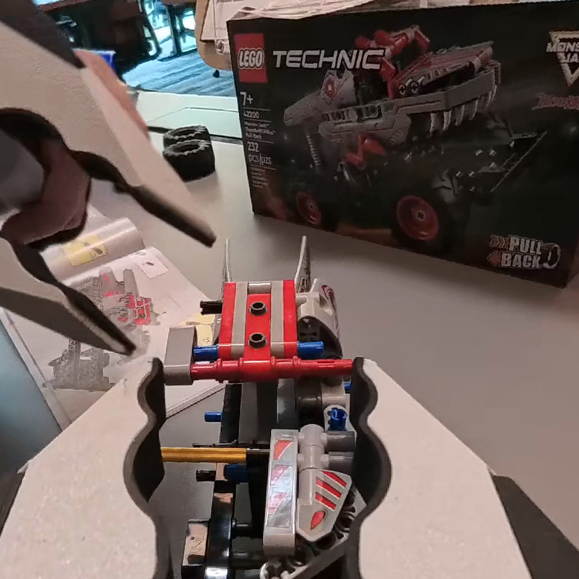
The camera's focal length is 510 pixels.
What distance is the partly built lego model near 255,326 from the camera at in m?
0.16 m
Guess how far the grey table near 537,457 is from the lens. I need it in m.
0.22 m
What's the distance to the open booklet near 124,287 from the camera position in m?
0.38 m
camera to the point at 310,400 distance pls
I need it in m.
0.16 m
